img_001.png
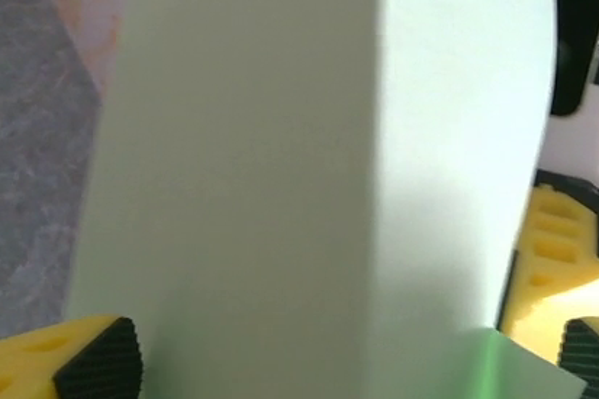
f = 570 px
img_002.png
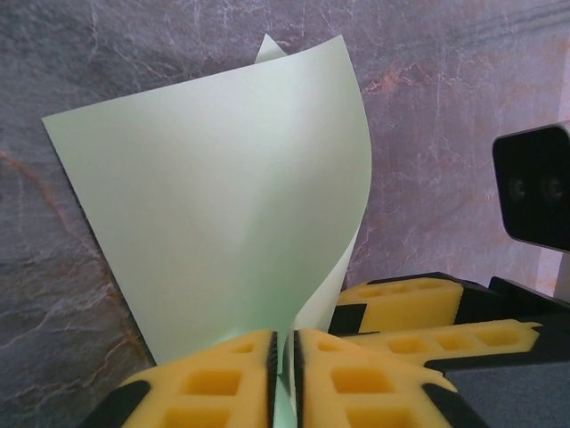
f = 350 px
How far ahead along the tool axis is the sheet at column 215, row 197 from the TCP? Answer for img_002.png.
Approx. 1 inch.
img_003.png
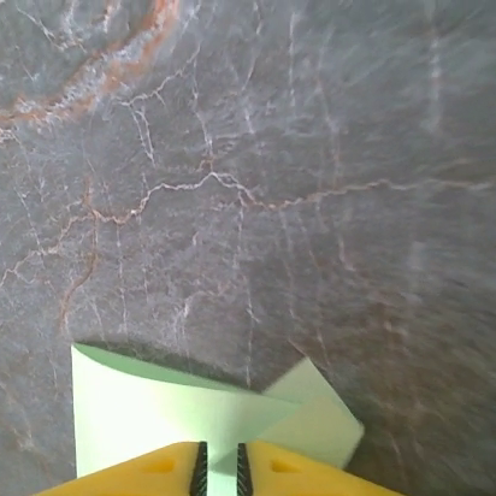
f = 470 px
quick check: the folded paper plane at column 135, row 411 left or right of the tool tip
Confirmed: left.
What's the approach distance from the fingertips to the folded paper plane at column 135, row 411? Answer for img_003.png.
Around 1 inch to go.
